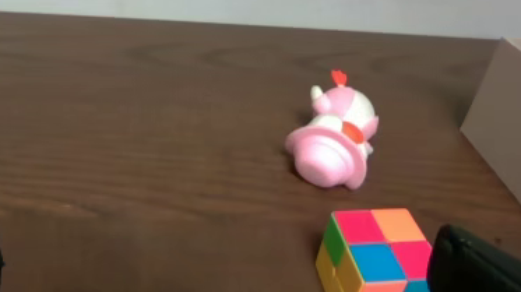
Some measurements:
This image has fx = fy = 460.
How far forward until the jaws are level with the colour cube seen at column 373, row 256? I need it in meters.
~0.110 meters.
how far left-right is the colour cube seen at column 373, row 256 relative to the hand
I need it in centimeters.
Right by 9.1 centimeters.
